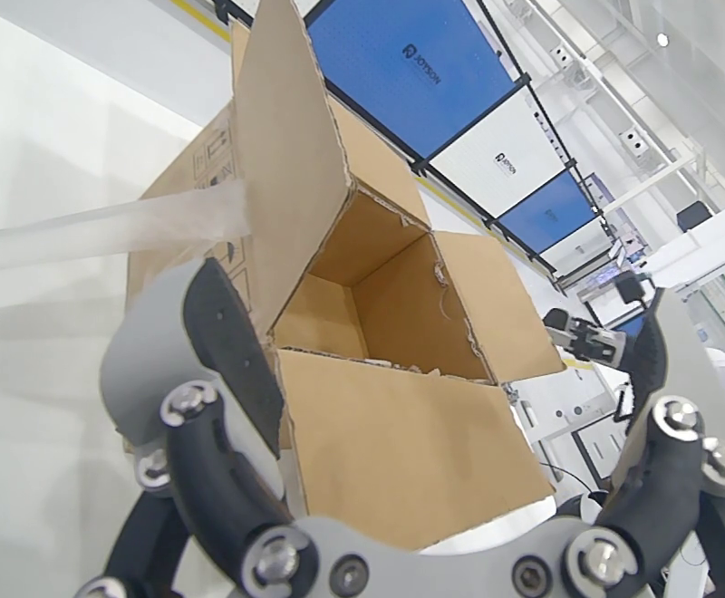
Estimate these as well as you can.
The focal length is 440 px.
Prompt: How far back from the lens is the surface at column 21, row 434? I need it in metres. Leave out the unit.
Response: 0.30

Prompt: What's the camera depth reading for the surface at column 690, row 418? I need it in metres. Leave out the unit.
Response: 0.07

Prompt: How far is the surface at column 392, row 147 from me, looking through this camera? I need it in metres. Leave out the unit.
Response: 3.22

